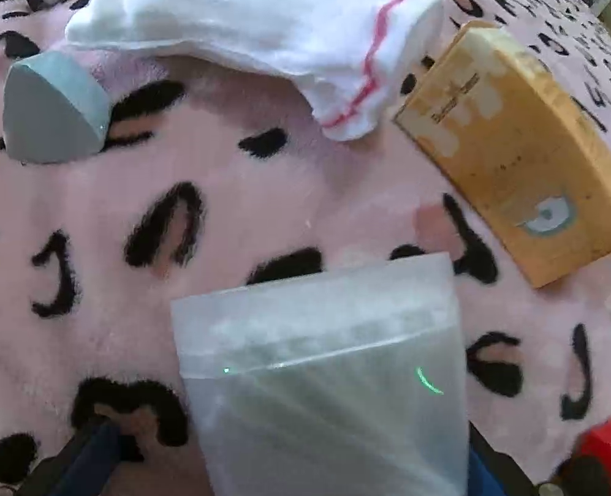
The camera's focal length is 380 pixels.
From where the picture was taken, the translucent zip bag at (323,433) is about 6.4 centimetres away.
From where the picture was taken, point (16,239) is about 9.2 centimetres away.
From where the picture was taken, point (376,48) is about 7.3 centimetres away.
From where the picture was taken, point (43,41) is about 12.6 centimetres away.
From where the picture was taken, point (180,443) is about 8.7 centimetres away.
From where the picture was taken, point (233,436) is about 6.3 centimetres away.
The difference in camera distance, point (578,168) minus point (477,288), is -2.4 centimetres.
